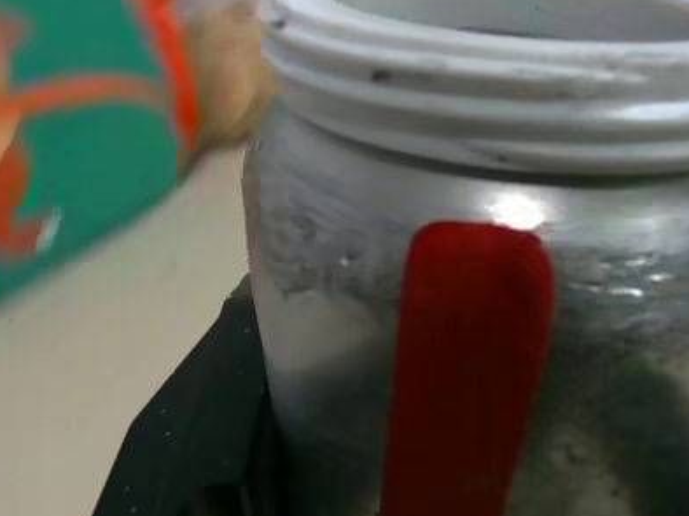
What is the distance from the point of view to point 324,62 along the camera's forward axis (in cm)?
5.4

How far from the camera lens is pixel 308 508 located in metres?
0.065

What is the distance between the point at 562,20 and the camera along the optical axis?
0.231 feet

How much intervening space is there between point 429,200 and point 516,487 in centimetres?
2.5

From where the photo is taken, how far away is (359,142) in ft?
0.181

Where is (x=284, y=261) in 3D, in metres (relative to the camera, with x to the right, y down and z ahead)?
(-0.005, 0.000, 0.059)

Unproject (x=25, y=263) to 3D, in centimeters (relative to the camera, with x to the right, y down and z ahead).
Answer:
(-15.8, 0.2, 35.5)

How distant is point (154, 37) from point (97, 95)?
0.153 ft

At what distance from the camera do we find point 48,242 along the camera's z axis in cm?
35.8

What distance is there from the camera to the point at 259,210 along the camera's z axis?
61mm

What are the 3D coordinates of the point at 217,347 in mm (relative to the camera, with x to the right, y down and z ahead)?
(-13, 9, 72)

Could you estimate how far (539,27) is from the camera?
0.234ft

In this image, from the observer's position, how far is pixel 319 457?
0.061 metres

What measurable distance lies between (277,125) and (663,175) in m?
0.033

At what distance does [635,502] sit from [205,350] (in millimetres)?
43

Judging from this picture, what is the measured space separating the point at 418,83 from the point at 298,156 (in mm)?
13

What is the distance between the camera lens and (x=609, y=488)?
0.184ft
